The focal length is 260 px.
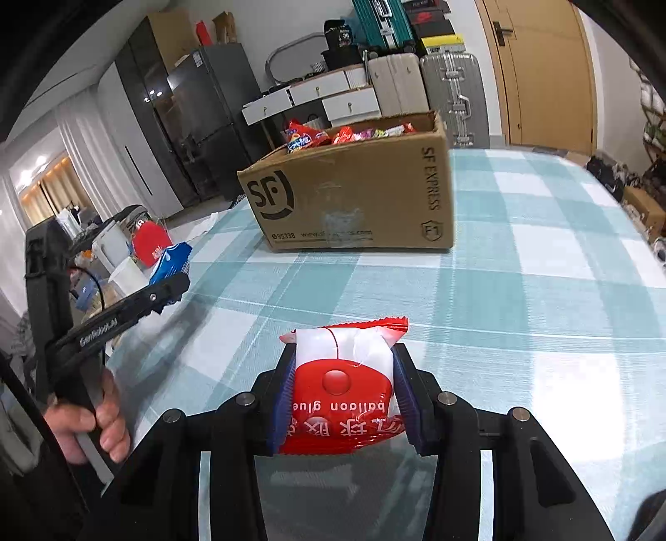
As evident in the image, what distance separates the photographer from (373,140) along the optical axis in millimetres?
185

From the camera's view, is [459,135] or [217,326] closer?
[217,326]

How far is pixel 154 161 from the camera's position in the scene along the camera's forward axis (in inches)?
87.52

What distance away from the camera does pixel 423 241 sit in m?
0.239

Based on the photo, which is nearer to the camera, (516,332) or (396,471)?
(396,471)

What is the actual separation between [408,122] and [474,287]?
9.60 inches

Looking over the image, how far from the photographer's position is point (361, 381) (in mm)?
100

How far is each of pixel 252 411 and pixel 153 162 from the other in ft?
11.785

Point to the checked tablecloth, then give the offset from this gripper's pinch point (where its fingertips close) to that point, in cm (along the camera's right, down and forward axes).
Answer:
[540, 257], offset (19.5, -6.7, 7.1)

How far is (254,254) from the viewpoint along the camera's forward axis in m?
0.353

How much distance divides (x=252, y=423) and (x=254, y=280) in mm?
259

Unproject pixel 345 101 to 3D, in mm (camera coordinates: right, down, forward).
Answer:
(2, -1363, 1507)

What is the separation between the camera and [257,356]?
21.9 centimetres

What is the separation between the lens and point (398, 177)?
7.90 inches

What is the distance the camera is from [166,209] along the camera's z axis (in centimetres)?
279.6

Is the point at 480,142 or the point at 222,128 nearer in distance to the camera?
the point at 480,142

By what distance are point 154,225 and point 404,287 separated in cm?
94.7

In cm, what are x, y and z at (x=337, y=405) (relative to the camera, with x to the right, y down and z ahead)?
(-0.3, 4.6, 9.3)
